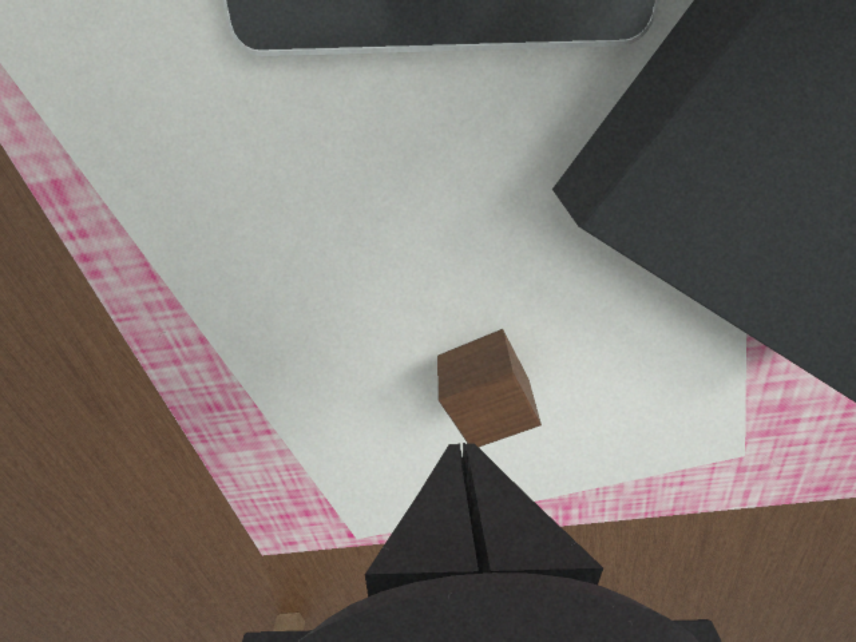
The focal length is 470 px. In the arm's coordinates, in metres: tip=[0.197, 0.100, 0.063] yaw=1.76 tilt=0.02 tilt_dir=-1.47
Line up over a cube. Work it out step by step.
Cube: at (486, 389)
Where the gripper would land: (447, 280)
Error right in the image: about 0.017 m
Error up in the image: about -0.036 m
Image right, in the arm's axes = (cos(yaw), sin(yaw)) = (cos(1.76), sin(1.76)) = (-0.188, 0.982)
Image up, in the arm's axes = (-sin(yaw), cos(yaw)) = (-0.982, -0.188)
Move = error right * image right + error up * image up = 0.017 * (-0.188, 0.982) + (-0.036) * (-0.982, -0.188) = (0.032, 0.023) m
Target = tip + move = (0.197, 0.100) + (0.032, 0.023) = (0.229, 0.123) m
Length of the move = sqrt(0.032^2 + 0.023^2) = 0.039 m
Lined up before the move (within 0.02 m)? 0.039 >= 0.02, so no
